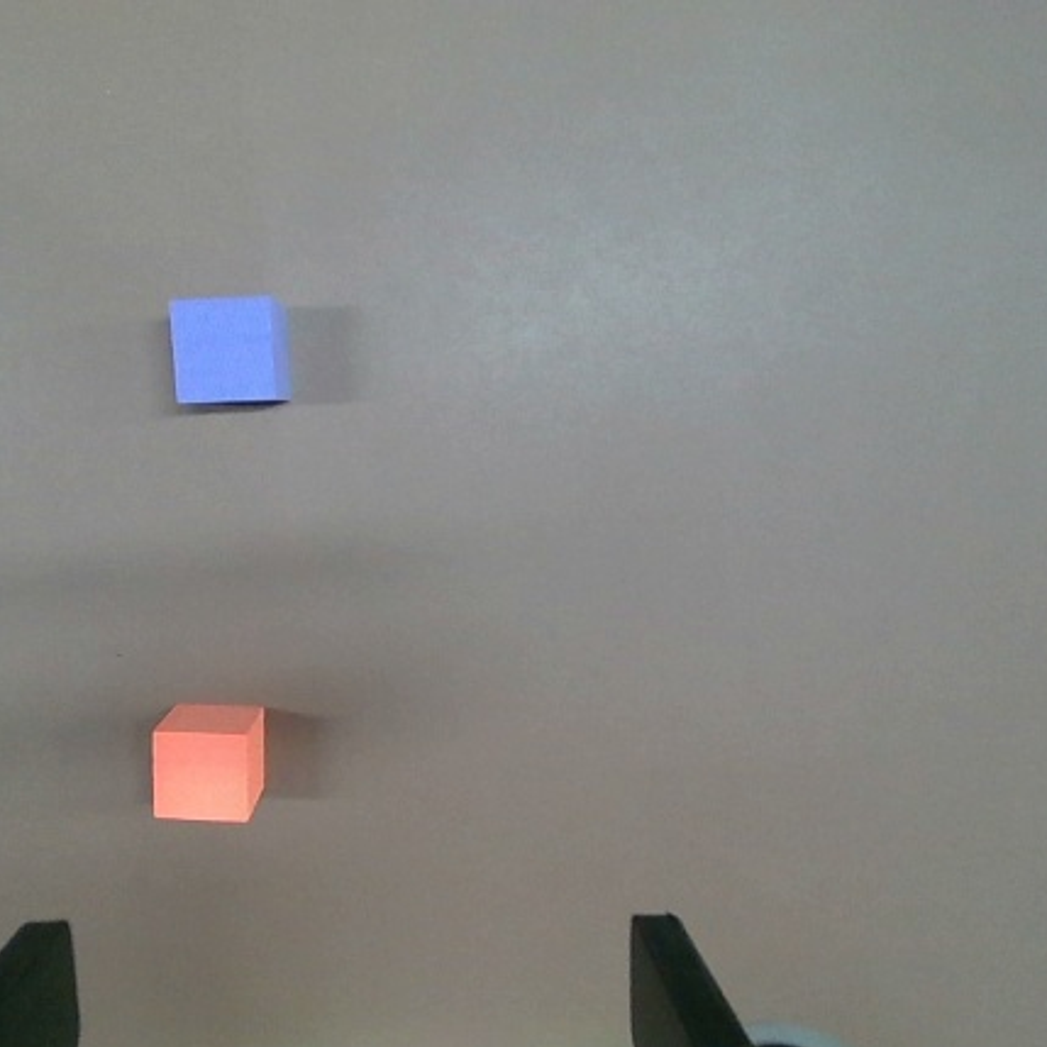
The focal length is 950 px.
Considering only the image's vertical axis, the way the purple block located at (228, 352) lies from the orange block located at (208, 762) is up.
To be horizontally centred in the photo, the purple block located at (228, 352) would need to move right.
